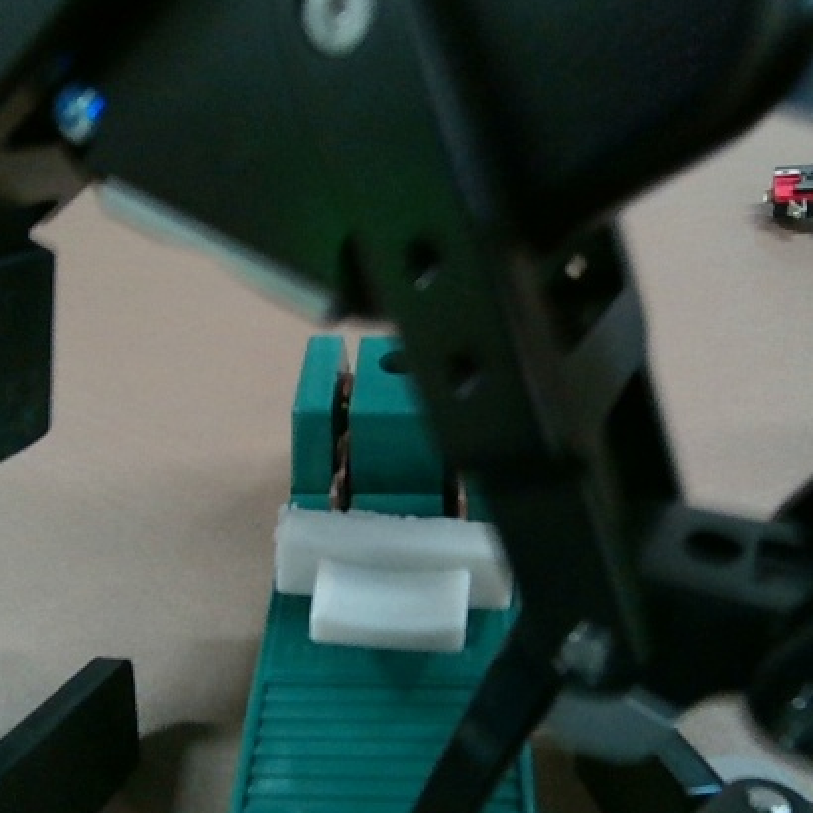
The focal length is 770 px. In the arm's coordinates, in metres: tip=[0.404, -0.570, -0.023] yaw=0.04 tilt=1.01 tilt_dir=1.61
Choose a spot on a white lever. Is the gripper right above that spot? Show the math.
White lever: pixel (387, 583)
Going straight down, the gripper lands at: (362, 697)
Offset right in the picture ≈ 0.007 m
Offset up in the picture ≈ -0.017 m, ignoring height (the point only appears above the landing spot because of the viewpoint)
Picture right, in the arm's axes = (cos(yaw), sin(yaw)) = (cos(0.04), sin(0.04)) = (0.999, 0.040)
Picture up, in the arm's axes = (-sin(yaw), cos(yaw)) = (-0.040, 0.999)
Move = offset right * picture right + offset up * picture up = 0.007 * (0.999, 0.040) + (-0.017) * (-0.040, 0.999) = (0.008, -0.017) m
Target = tip + move = (0.404, -0.570) + (0.008, -0.017) = (0.412, -0.587) m
Length of the move = sqrt(0.008^2 + (-0.017)^2) = 0.019 m
Lined up (within 0.02 m)? 0.019 < 0.02, so yes
